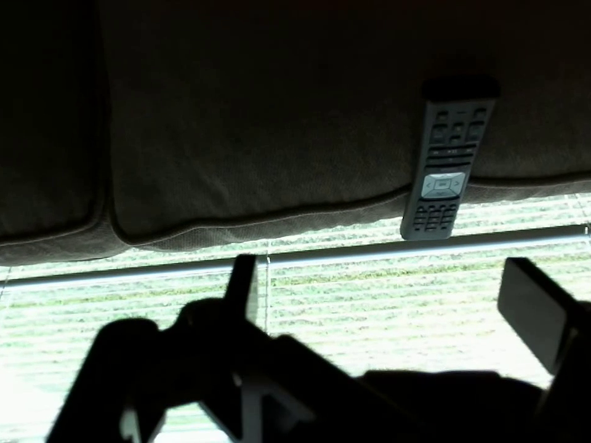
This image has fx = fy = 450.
(1) Tell me the distance from the viewpoint to the remote at pixel [452, 141].
Solution: 33.9 centimeters.
(2) What's the distance between the point at [133, 236] and the point at [316, 24]?
Solution: 27.3 centimeters.
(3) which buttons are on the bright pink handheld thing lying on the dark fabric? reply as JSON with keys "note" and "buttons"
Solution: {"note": "it's grey and black, not bright pink", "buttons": "rows of small dark buttons plus a light directional pad"}
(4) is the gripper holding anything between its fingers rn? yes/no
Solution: no, nothing gripped
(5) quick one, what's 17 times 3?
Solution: 51
(6) Which is nearer to the camera, would you say: the point at [133, 236] or the point at [316, 24]?
Solution: The point at [316, 24].
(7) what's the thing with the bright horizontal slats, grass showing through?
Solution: window blinds
(8) Please estimate how far the remote at pixel [452, 141] lies from the point at [45, 134].
Solution: 38.6 centimeters.
